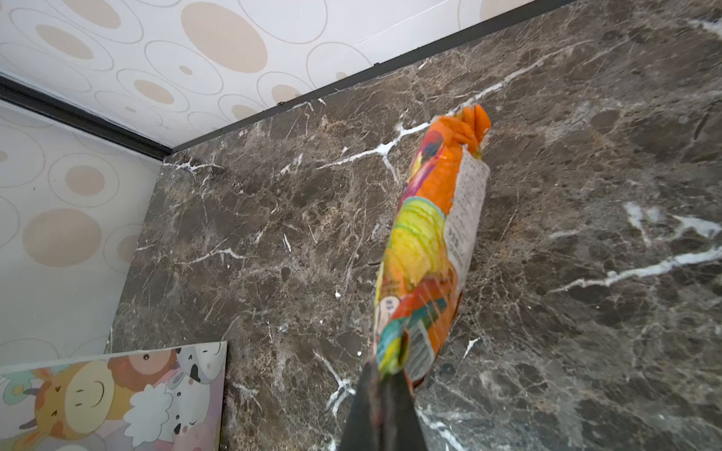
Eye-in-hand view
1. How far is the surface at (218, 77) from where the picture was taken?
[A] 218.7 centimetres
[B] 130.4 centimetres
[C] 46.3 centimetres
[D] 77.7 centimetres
C
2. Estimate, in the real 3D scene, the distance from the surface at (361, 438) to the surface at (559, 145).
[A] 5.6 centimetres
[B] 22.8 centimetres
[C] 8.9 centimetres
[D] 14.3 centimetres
B
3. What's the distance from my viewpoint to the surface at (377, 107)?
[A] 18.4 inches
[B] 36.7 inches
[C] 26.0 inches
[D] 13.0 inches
D
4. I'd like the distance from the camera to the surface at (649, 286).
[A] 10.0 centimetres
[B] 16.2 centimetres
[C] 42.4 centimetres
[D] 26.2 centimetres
B
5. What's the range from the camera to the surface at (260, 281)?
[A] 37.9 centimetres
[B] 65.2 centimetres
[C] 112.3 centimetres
A
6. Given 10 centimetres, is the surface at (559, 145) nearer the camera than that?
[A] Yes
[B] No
B
